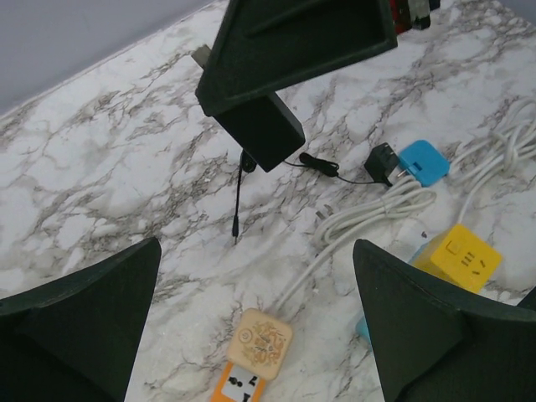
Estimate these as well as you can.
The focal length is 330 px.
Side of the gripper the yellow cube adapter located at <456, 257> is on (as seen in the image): right
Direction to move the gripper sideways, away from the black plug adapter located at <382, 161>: left.
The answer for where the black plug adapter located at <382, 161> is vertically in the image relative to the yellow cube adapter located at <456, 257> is up.
